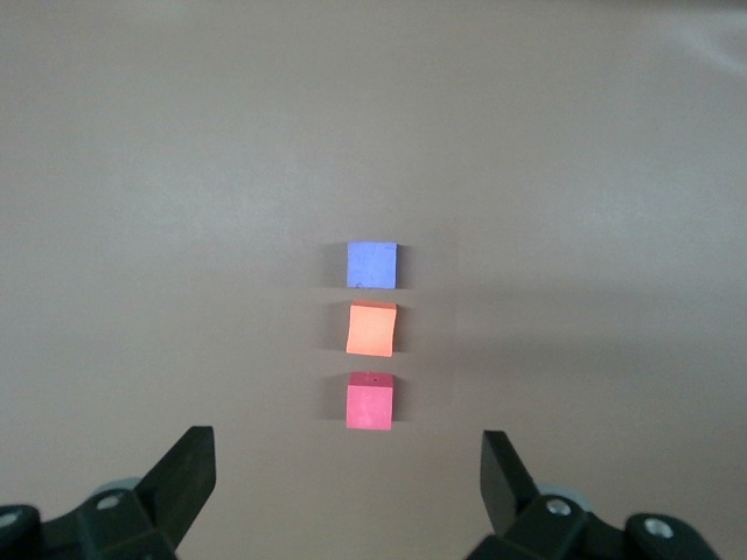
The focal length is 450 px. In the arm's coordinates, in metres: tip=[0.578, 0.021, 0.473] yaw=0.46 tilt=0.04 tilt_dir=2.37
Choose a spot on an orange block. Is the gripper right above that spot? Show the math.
Orange block: at (371, 317)
Going straight down, the gripper lands at: (374, 316)
Gap right in the image ≈ -0.003 m
Gap up in the image ≈ -0.002 m
Image right, in the arm's axes = (cos(yaw), sin(yaw)) = (cos(0.46), sin(0.46)) = (0.896, 0.444)
Image up, in the arm's axes = (-sin(yaw), cos(yaw)) = (-0.444, 0.896)
Move = gap right × image right + gap up × image up = -0.003 × (0.896, 0.444) + (-0.002) × (-0.444, 0.896) = (-0.002, -0.003) m
New position = tip + move = (0.578, 0.021) + (-0.002, -0.003) = (0.576, 0.018) m
Distance to move = √((-0.002)² + (-0.003)²) = 0.004 m
Lined up (within 0.02 m)? 0.004 < 0.02, so yes
